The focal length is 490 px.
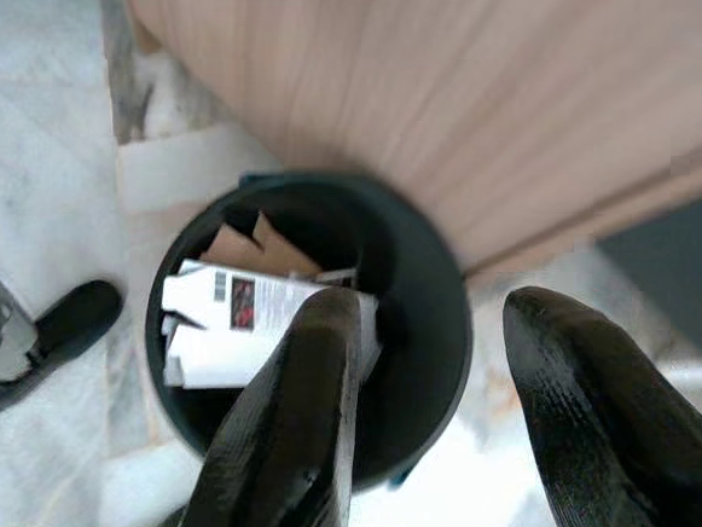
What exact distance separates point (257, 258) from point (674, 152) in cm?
37.9

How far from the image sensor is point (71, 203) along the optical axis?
27.22 inches

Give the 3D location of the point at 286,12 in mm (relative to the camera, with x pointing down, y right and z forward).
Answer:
(-214, -55, 422)

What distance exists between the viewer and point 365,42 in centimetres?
37.7

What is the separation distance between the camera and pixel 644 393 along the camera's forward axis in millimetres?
62

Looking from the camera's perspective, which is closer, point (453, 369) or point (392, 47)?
point (392, 47)

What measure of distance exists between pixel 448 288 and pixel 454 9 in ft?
0.93

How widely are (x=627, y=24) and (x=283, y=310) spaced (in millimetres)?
369

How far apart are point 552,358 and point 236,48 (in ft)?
1.81

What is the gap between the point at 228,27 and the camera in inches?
20.39

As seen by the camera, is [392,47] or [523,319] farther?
[392,47]

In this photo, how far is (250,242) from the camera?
0.51 m

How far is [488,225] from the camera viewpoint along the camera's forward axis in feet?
1.45

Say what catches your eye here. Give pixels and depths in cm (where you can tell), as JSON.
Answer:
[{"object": "round black bin", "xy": [429, 343]}, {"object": "white carton", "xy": [235, 325], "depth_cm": 46.3}, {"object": "wooden cabinet", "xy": [459, 91], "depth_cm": 34.3}]

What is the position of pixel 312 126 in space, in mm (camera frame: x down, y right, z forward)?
(-150, -42, 542)

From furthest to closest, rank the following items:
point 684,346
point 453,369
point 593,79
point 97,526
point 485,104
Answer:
point 684,346 > point 97,526 > point 453,369 > point 485,104 > point 593,79

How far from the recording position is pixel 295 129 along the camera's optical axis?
1.898ft

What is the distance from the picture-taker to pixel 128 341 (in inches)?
26.08
